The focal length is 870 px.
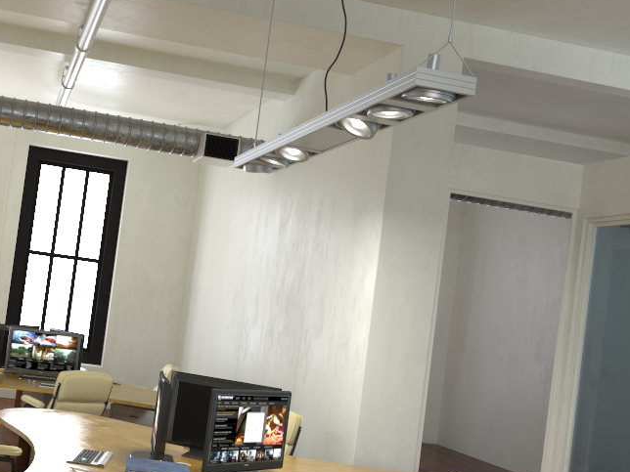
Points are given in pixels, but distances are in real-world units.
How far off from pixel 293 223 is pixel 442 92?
208 inches

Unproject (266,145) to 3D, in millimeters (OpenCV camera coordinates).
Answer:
(-341, -632, 6106)

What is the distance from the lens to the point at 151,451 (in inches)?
222

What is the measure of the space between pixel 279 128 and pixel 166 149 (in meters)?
1.44

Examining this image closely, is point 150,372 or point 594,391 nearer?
point 594,391

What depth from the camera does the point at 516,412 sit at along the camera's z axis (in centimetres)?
1336

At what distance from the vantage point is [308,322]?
8.56 m

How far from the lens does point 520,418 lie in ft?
43.4

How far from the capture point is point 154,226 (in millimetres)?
13623

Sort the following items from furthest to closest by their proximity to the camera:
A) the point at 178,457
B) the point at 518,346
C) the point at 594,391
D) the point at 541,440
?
the point at 518,346
the point at 541,440
the point at 594,391
the point at 178,457

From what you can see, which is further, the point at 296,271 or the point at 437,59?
the point at 296,271

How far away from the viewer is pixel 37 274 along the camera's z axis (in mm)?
20255

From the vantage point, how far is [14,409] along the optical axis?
6664mm

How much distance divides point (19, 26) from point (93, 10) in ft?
7.63

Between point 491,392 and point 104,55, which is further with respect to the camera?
point 491,392

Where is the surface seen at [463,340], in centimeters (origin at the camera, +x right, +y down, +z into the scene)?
(239, 174, 1498)

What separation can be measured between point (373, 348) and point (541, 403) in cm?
632

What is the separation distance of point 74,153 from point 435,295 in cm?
776

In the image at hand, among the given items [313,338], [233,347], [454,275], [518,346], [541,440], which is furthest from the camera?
[454,275]

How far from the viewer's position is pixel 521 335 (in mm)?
13549

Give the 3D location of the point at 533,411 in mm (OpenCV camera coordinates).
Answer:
(3035, 2507, 12995)

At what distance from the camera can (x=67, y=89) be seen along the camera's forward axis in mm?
9462

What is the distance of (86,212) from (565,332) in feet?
50.2
